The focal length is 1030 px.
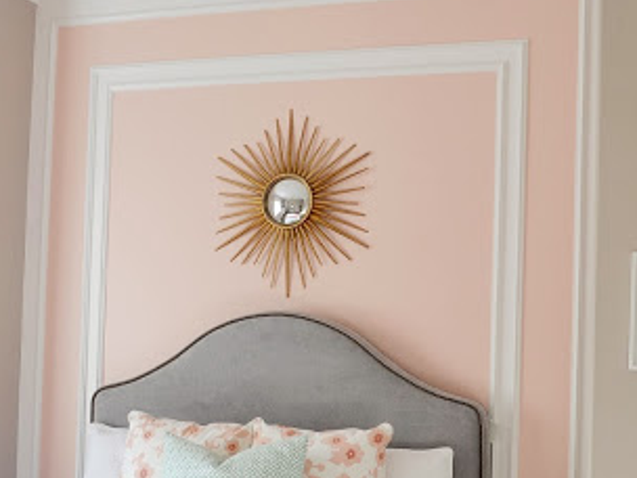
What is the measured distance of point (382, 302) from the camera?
3.63m

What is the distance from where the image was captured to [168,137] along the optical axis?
13.2ft

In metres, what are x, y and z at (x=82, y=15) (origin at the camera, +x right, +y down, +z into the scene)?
(-0.93, -0.88, 4.20)

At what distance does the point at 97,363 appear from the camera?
4023 millimetres

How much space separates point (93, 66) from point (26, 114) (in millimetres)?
328

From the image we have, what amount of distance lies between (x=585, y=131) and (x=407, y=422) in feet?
3.73

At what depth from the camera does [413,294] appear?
3.59m

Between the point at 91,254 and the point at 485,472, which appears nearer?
the point at 485,472

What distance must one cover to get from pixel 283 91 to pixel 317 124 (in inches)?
7.5

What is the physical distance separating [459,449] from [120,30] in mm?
2105

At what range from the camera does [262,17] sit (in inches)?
154

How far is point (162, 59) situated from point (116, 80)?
0.69 ft

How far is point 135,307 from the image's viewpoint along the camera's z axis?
399cm

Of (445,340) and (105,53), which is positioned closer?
(445,340)

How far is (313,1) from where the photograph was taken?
12.6 feet

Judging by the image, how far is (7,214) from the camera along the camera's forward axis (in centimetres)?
409

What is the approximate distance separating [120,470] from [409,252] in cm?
125

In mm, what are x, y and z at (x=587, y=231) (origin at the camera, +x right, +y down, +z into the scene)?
(889, -24, 3367)

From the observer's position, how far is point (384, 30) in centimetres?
372

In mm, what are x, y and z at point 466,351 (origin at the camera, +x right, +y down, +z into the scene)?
(506, 384, 3498)
